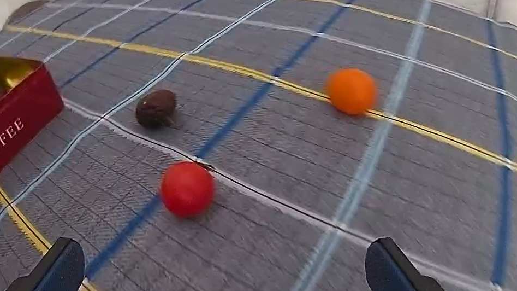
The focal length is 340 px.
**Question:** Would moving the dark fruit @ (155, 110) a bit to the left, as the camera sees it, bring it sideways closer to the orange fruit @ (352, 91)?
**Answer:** no

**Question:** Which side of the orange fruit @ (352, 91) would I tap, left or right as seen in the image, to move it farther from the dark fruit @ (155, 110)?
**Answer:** left

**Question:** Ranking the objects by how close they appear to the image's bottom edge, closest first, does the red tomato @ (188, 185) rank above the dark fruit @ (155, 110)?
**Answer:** yes

